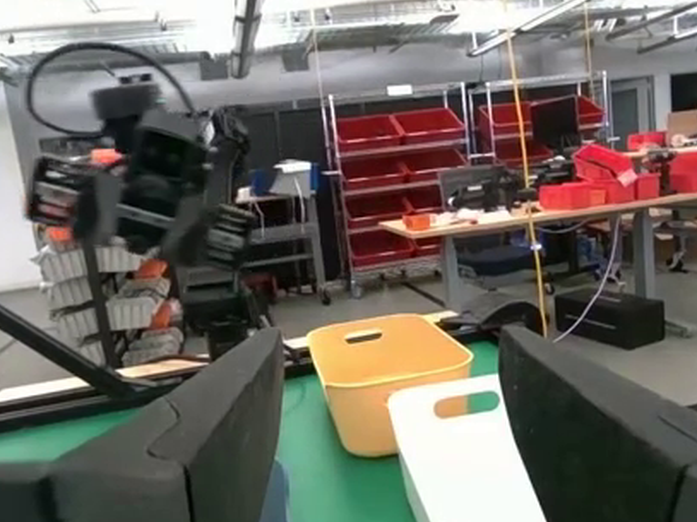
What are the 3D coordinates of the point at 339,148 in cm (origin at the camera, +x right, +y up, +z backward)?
(-5.7, 72.7, -357.8)

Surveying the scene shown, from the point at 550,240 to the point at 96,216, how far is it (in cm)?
356.3

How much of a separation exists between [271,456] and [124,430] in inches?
1.33

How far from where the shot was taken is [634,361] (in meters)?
2.605

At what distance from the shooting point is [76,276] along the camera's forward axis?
245.2 centimetres

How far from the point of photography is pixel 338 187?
3.689m

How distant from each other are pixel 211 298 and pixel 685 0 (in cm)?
561.9

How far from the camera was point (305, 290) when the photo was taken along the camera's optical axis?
400.1 cm

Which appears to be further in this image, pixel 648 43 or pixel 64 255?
pixel 648 43

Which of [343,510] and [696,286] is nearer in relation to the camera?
[343,510]

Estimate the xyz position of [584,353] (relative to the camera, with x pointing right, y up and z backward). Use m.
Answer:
(1.169, -0.457, -2.784)

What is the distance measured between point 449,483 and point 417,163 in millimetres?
3387

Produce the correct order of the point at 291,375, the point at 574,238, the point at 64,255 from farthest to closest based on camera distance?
1. the point at 574,238
2. the point at 64,255
3. the point at 291,375

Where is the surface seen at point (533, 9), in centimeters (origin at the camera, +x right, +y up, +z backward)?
(157.7, 215.0, -474.6)

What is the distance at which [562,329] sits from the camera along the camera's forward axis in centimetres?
307.4

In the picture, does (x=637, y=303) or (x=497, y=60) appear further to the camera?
(x=497, y=60)

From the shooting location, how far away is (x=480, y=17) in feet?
15.391

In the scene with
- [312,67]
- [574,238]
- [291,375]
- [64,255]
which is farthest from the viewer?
[312,67]

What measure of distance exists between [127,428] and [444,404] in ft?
1.383

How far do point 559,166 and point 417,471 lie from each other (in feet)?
10.012

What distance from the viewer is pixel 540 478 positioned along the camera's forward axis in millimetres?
89

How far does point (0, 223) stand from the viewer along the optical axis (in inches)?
192.37

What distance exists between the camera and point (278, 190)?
3673 mm
